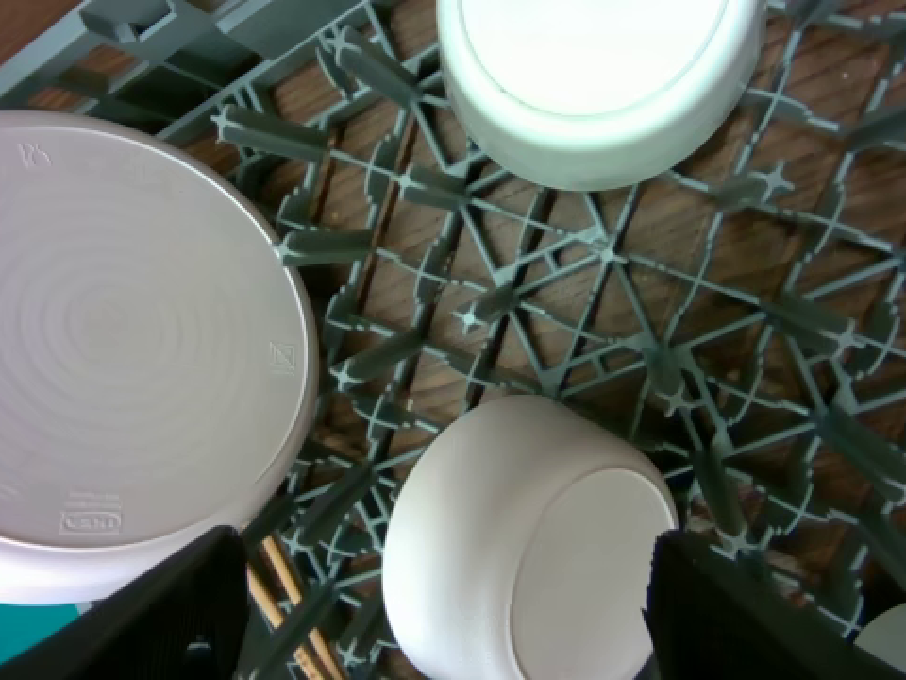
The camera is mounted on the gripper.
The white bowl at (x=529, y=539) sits 0.10 meters from the gripper's fingertips.
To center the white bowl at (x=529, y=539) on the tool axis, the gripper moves 0.03 meters right and 0.07 meters down.
